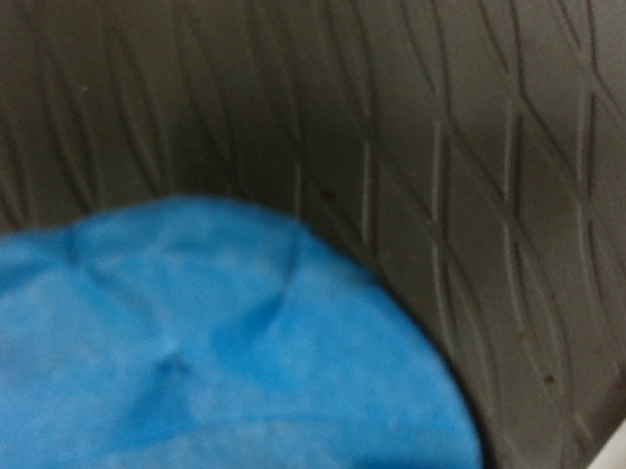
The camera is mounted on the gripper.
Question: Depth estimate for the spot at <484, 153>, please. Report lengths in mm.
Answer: 81 mm.

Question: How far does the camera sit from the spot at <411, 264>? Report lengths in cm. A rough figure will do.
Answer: 8 cm.

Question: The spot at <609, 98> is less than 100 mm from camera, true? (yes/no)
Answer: Yes.

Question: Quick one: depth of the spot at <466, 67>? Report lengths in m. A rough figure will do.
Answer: 0.08 m.

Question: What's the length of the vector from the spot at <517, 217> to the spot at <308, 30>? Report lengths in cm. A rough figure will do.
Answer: 4 cm.

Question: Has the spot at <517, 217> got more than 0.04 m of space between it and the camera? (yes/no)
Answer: Yes.

